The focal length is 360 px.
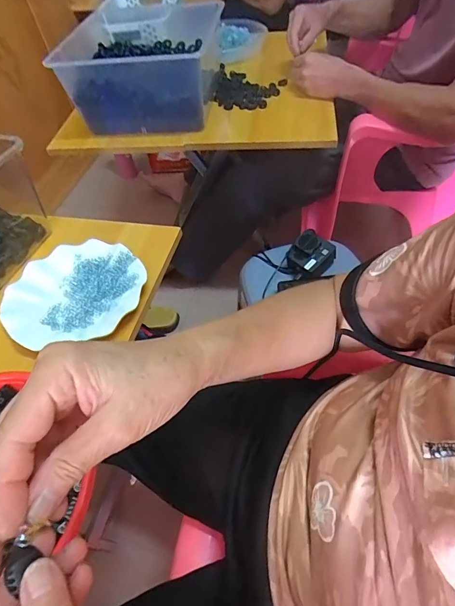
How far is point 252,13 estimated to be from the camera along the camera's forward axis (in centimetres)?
139.9

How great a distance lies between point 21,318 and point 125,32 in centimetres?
76.4

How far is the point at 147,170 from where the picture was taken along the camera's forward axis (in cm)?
163.3

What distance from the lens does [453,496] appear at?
0.171 metres

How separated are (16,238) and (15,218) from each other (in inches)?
1.88

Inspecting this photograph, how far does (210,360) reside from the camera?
0.232m

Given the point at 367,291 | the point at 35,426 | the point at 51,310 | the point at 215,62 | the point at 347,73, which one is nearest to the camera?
the point at 35,426

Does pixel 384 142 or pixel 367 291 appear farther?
pixel 384 142

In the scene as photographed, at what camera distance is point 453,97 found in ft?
2.051

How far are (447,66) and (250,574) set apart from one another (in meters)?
0.901

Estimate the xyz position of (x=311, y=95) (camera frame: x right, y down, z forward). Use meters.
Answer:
(0.186, -0.454, 0.818)

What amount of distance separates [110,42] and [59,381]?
3.155ft

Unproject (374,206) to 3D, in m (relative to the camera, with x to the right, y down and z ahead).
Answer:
(0.377, -0.245, 0.936)

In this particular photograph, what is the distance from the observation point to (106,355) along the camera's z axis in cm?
19.7

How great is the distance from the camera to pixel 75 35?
30.03 inches

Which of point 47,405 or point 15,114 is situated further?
point 15,114

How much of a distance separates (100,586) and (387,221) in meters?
1.041

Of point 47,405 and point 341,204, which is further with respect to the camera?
point 341,204

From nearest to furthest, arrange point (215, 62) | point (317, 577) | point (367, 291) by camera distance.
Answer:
1. point (317, 577)
2. point (367, 291)
3. point (215, 62)

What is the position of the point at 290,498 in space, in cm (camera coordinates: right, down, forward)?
(5.4, 16.9, 30.5)

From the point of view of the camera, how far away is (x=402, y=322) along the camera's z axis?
0.952 feet

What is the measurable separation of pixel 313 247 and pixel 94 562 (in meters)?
0.747

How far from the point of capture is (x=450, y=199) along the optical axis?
2.988ft
